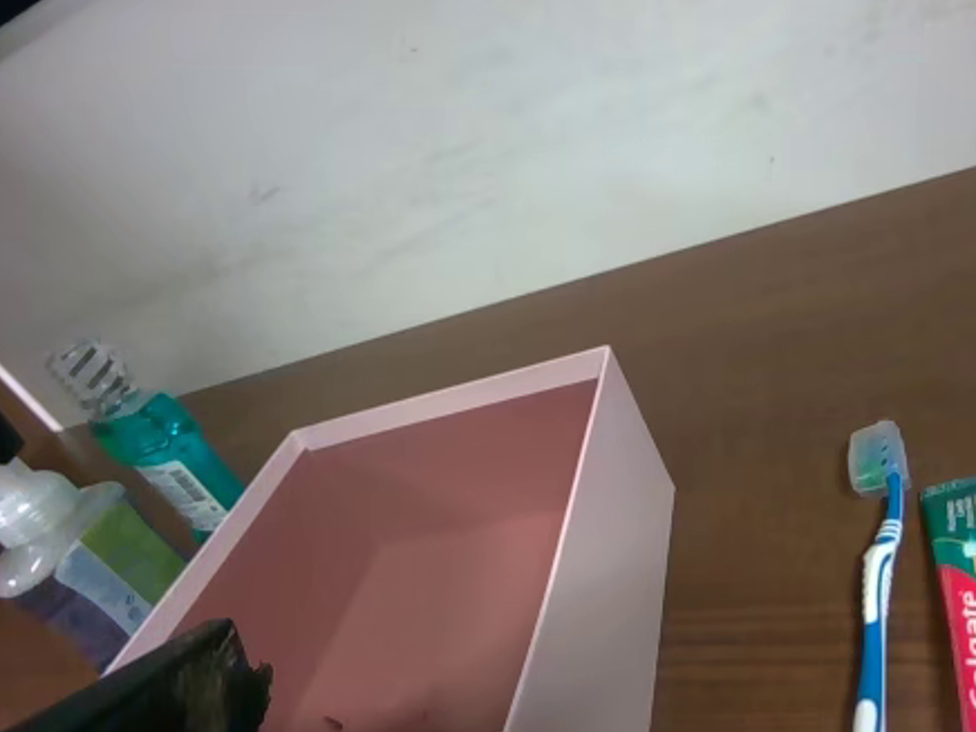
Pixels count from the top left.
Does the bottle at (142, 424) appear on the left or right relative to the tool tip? Left.
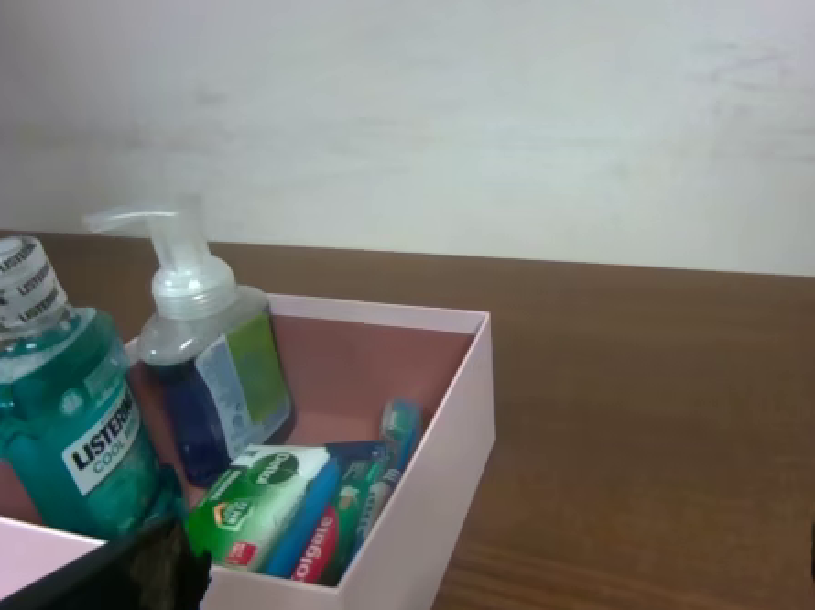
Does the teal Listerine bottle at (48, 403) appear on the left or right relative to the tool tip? Left.
